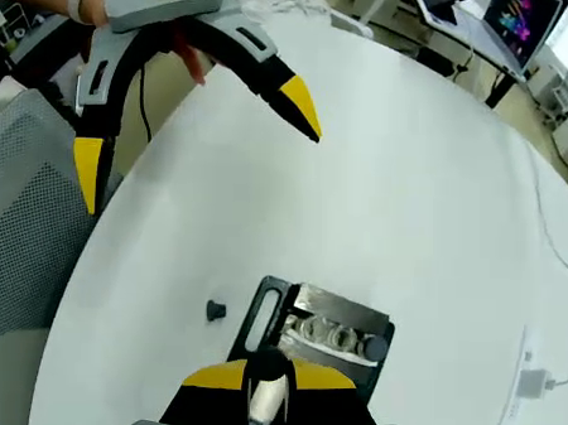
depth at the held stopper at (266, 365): 4 in
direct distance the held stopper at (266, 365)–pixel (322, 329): 3 in
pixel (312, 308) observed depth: 7 in
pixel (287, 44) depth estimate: 15 in
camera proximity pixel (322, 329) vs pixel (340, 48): pixel (322, 329)
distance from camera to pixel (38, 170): 7 in
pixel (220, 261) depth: 9 in
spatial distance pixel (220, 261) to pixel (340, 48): 16 in
